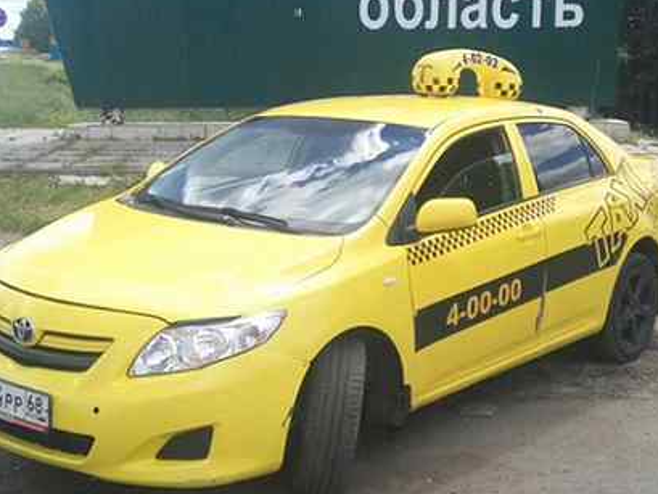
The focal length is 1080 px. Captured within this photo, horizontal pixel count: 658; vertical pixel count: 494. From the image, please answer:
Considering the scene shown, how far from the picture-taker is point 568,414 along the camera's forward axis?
209 inches

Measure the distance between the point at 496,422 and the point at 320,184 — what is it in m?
1.41

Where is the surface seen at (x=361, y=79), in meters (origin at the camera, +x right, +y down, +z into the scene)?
(0.37, -1.93, 12.34)

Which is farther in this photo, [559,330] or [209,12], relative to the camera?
[209,12]

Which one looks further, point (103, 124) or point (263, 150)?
point (103, 124)

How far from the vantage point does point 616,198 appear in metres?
5.85

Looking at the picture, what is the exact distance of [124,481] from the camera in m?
3.75

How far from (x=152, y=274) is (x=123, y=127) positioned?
364 inches

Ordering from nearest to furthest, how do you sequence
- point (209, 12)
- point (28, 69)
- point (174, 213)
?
1. point (174, 213)
2. point (209, 12)
3. point (28, 69)

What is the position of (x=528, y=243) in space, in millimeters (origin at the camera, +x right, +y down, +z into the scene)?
(948, -17, 5151)

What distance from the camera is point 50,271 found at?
4188 mm

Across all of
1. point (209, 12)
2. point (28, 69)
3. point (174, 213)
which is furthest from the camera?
point (28, 69)

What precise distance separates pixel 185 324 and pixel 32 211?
637 centimetres

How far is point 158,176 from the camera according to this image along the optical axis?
5.42 m

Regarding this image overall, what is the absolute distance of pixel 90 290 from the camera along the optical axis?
396 centimetres

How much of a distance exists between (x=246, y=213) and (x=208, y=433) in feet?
4.16

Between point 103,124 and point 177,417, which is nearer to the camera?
point 177,417

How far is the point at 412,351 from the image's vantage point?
14.7 ft

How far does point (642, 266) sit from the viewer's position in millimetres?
6118

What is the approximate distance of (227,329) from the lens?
3.81 m

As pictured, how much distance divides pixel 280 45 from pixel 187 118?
160 inches

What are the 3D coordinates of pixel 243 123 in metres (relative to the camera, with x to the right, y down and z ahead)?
(-0.47, -0.68, 5.90)

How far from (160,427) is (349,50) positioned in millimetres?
9085
